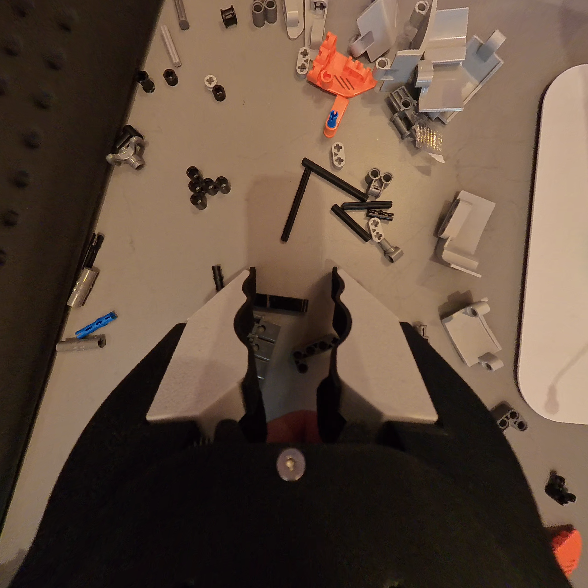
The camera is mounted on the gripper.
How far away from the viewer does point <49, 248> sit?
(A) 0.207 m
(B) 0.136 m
(B)
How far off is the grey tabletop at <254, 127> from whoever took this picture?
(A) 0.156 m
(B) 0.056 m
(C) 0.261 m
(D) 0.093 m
(A)
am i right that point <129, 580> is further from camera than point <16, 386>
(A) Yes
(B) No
(B)
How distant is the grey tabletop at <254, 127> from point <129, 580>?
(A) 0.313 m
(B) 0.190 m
(B)
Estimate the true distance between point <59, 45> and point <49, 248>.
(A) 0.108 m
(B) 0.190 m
(A)
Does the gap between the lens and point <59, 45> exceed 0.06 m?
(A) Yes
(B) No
(A)
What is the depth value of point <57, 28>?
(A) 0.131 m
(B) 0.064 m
(A)
